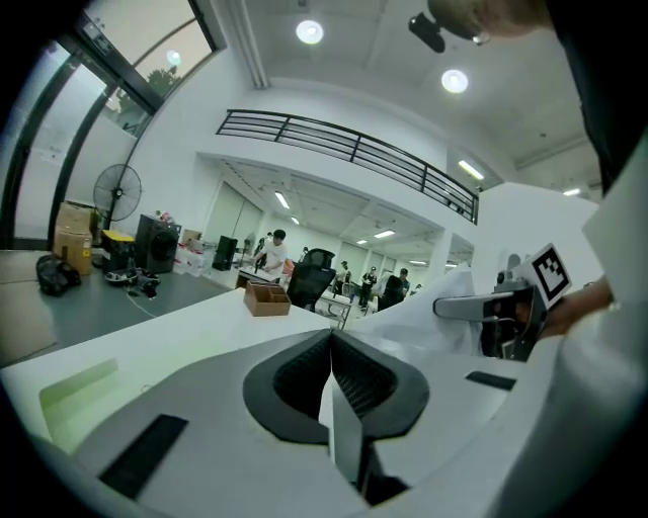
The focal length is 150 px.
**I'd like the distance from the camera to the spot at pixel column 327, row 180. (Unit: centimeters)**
246.0 cm

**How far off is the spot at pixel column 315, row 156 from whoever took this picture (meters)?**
2.414 m

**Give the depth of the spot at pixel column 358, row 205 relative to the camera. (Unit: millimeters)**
3573 mm

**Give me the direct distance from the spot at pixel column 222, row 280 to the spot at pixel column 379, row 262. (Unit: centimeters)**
468.8 cm

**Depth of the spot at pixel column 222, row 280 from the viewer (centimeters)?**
323.9 cm

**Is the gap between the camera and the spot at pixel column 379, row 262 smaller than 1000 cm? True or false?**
true

